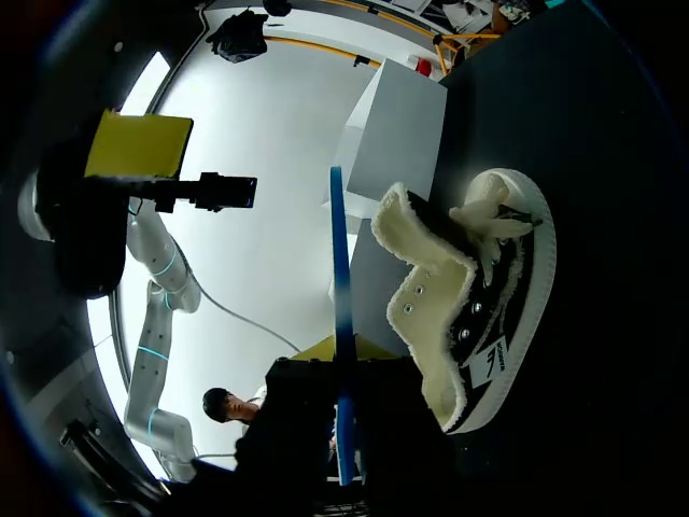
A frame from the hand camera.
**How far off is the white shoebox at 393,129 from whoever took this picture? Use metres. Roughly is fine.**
Around 0.33 m.

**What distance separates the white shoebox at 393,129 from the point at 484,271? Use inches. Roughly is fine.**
12 in or so.

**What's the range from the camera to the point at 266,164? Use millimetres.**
I'd estimate 1408 mm.

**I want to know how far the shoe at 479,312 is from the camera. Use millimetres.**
The shoe at 479,312 sits about 125 mm away.

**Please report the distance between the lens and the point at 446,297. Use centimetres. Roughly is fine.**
About 17 cm.

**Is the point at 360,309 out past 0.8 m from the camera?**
Nope.

